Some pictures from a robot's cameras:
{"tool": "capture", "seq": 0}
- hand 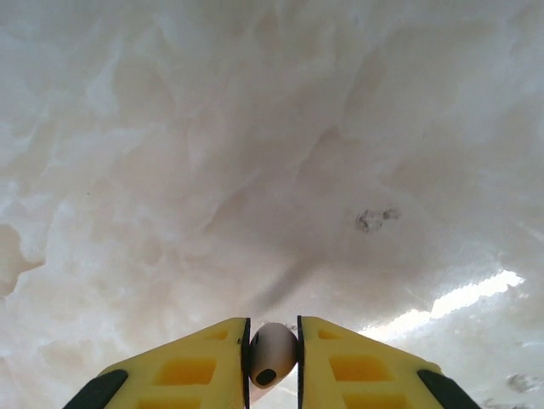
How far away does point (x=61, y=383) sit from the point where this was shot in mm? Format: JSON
{"value_mm": 158}
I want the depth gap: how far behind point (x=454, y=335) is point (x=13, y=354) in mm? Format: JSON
{"value_mm": 55}
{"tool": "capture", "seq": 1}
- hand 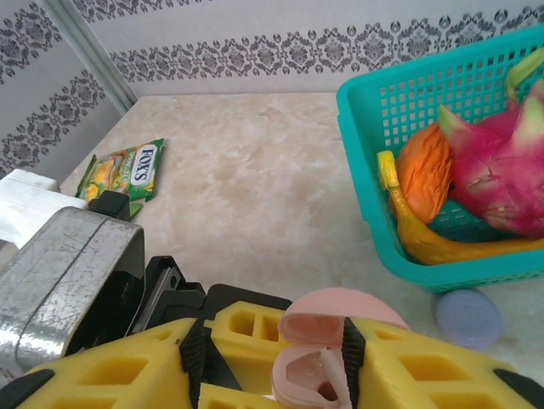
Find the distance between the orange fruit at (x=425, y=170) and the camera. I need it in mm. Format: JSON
{"value_mm": 329}
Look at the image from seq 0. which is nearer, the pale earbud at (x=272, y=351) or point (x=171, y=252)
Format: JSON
{"value": "pale earbud at (x=272, y=351)"}
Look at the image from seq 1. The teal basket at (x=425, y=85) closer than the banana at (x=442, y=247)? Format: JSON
{"value": false}
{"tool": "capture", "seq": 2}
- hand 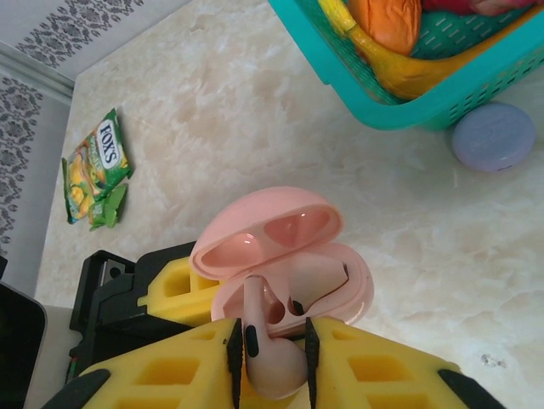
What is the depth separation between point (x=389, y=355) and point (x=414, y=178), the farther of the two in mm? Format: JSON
{"value_mm": 203}
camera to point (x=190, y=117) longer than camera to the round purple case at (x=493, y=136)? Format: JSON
{"value": true}
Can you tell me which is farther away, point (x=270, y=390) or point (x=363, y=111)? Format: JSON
{"value": "point (x=363, y=111)"}
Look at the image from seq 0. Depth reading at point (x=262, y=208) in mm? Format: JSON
{"value_mm": 114}
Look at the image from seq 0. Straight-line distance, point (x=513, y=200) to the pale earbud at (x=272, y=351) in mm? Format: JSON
{"value_mm": 80}
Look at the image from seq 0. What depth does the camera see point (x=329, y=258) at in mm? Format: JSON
{"value_mm": 112}
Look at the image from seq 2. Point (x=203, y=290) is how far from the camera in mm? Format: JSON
{"value_mm": 115}
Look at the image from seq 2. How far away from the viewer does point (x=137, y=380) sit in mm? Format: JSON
{"value_mm": 61}
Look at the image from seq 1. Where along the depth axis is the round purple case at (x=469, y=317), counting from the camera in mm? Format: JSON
{"value_mm": 277}
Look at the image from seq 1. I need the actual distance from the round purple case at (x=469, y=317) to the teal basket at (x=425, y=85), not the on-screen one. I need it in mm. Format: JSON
{"value_mm": 253}
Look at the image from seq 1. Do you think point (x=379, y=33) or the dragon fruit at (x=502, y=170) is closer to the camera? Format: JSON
{"value": "dragon fruit at (x=502, y=170)"}
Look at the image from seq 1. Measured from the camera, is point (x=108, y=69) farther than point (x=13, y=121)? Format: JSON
{"value": true}
